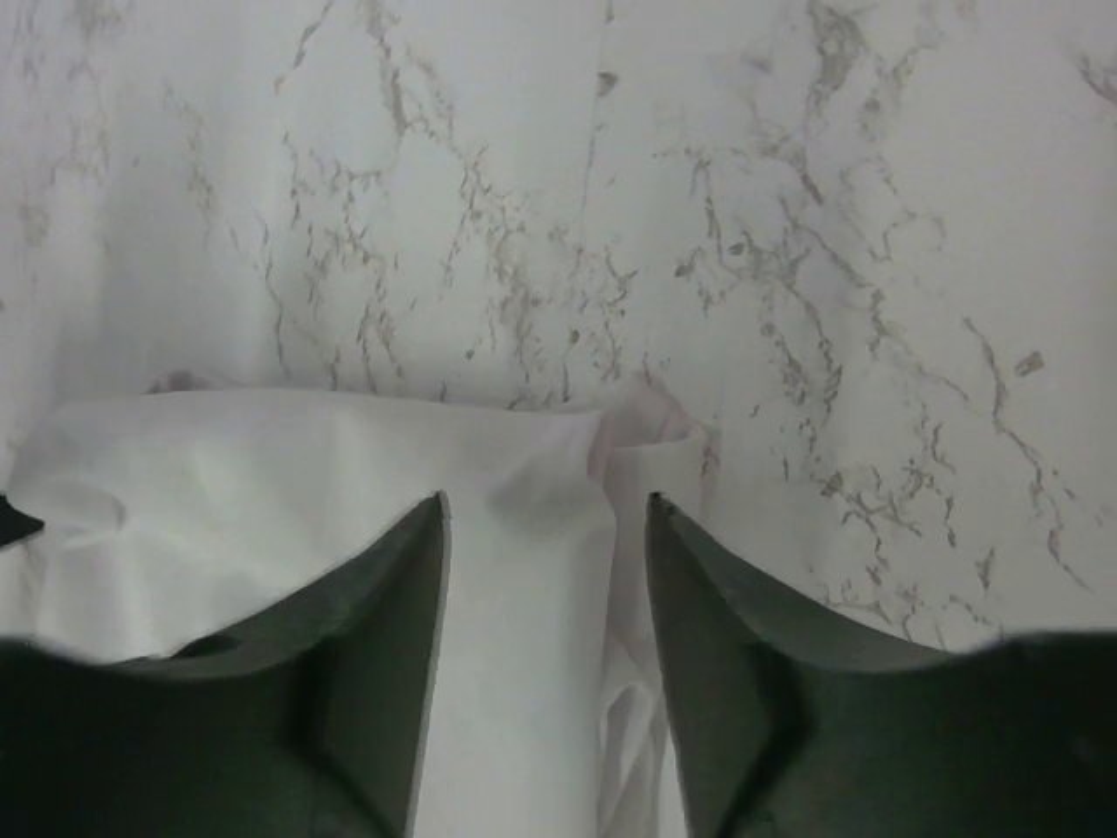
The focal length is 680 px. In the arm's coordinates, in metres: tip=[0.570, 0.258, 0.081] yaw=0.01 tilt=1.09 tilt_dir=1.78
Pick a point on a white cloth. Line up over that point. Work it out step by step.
White cloth: pixel (192, 507)
Spot straight below the gripper: (594, 522)
Error right in the image ≈ -0.132 m
Error up in the image ≈ 0.007 m
Image right, in the arm's axes = (cos(yaw), sin(yaw)) = (cos(0.01), sin(0.01)) = (1.000, 0.010)
Image up, in the arm's axes = (-sin(yaw), cos(yaw)) = (-0.010, 1.000)
Move = error right * image right + error up * image up = -0.132 * (1.000, 0.010) + 0.007 * (-0.010, 1.000) = (-0.132, 0.006) m
Goal = tip + move = (0.570, 0.258) + (-0.132, 0.006) = (0.438, 0.264) m
Distance to move = sqrt((-0.132)^2 + 0.006^2) = 0.132 m
Lined up to begin with (within 0.02 m)? 0.132 >= 0.02, so no
